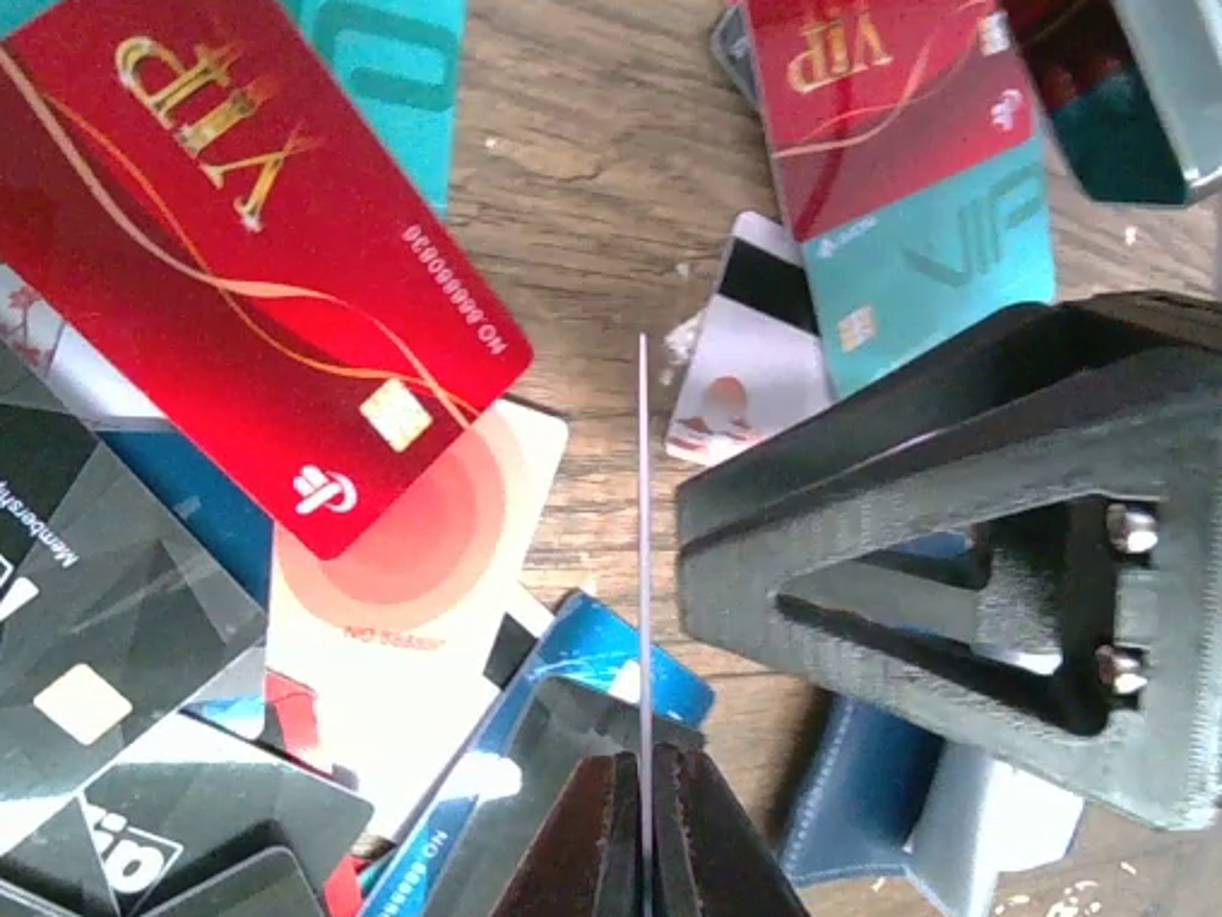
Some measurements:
Input: Is the red credit card located at [152, 148] more than 10 cm in width? Write 1 for yes and 0 for no.
Output: 0
Input: Please tell me the depth of the red credit card located at [152, 148] as seen from the camera. Reply in plain English.
Output: Maybe 13.4 cm.
